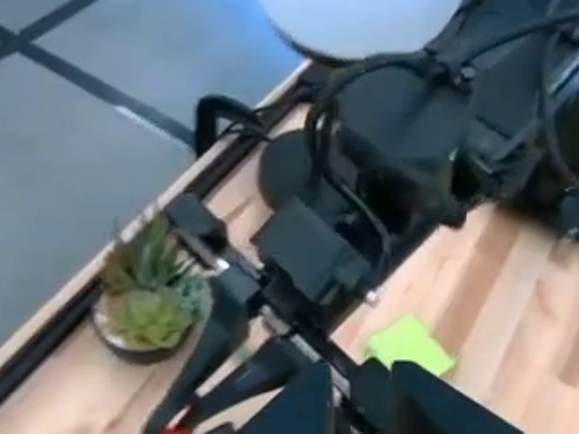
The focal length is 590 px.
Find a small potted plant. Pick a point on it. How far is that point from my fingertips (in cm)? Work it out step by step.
Where the fingertips would meet: pixel (365, 392), depth ≈ 11.0 cm
Small potted plant: pixel (151, 307), depth ≈ 54.8 cm
Forward = object depth − fingertip depth = 54.8 − 11.0 = 43.8 cm
Right of the fingertips ≈ -15.8 cm
Down from the fingertips ≈ -0.2 cm
Total distance = √(forward² + right² + down²) = √(43.8² + (-15.8)² + (-0.2)²) = 46.6 cm
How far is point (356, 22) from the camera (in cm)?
50.3
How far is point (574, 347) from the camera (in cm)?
69.0
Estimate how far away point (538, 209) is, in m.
0.790
